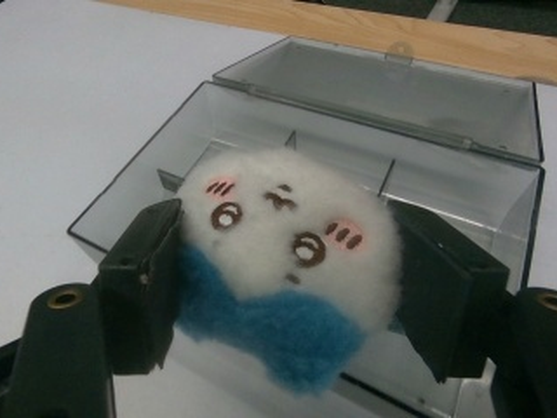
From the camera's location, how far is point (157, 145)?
20.5 centimetres

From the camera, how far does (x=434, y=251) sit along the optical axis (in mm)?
75

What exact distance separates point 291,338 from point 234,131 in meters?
0.20

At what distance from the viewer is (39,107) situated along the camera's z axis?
0.973ft

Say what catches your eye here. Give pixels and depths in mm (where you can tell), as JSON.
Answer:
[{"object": "clear plastic divided box", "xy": [449, 187]}, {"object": "small white plush toy", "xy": [286, 235], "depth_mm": 74}]

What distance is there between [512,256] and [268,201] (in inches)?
5.37

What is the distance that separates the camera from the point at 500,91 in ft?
0.91

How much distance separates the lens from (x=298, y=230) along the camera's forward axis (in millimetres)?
74

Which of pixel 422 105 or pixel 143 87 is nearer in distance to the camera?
pixel 422 105

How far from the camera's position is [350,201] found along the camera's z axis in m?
0.08

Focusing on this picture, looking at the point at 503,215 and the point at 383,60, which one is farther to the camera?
the point at 383,60

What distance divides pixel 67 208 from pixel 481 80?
0.30 m

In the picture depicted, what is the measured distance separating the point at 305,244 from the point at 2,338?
194 millimetres

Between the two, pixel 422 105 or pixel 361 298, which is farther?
pixel 422 105

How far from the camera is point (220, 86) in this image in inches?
8.93

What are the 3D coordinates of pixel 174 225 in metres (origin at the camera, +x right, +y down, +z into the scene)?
(-0.023, 0.004, 0.080)

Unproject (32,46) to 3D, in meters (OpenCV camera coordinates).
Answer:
(-0.246, -0.163, 0.355)

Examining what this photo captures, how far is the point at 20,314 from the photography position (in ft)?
0.63
